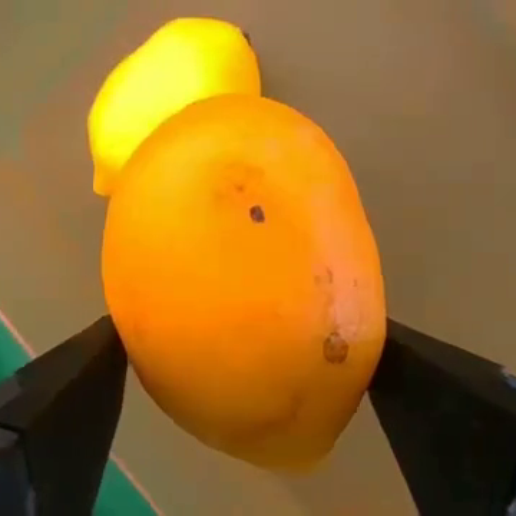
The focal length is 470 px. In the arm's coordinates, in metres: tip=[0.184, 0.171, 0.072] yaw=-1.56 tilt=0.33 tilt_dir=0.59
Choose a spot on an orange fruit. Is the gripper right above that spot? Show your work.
Orange fruit: at (242, 267)
Spot straight below the gripper: (243, 343)
Offset right in the image ≈ 0.002 m
Offset up in the image ≈ 0.020 m
Image right, in the arm's axes = (cos(yaw), sin(yaw)) = (cos(-1.56), sin(-1.56)) = (0.011, -1.000)
Image up, in the arm's axes = (-sin(yaw), cos(yaw)) = (1.000, 0.011)
Move = offset right × image right + offset up × image up = 0.002 × (0.011, -1.000) + 0.020 × (1.000, 0.011) = (0.020, -0.002) m
Goal = tip + move = (0.184, 0.171) + (0.020, -0.002) = (0.204, 0.169) m
Distance to move = √(0.020² + (-0.002)²) = 0.02010 m
Lined up (within 0.02 m)? 0.02010 ≥ 0.02, so no
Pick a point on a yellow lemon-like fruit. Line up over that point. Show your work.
Yellow lemon-like fruit: at (191, 63)
Spot straight below the gripper: (243, 343)
Offset right in the image ≈ -0.019 m
Offset up in the image ≈ 0.075 m
Image right, in the arm's axes = (cos(yaw), sin(yaw)) = (cos(-1.56), sin(-1.56)) = (0.011, -1.000)
Image up, in the arm's axes = (-sin(yaw), cos(yaw)) = (1.000, 0.011)
Move = offset right × image right + offset up × image up = -0.019 × (0.011, -1.000) + 0.075 × (1.000, 0.011) = (0.075, 0.020) m
Goal = tip + move = (0.184, 0.171) + (0.075, 0.020) = (0.259, 0.191) m
Distance to move = √(0.075² + 0.020²) = 0.078 m
Lined up to begin with (within 0.02 m)? 0.078 ≥ 0.02, so no
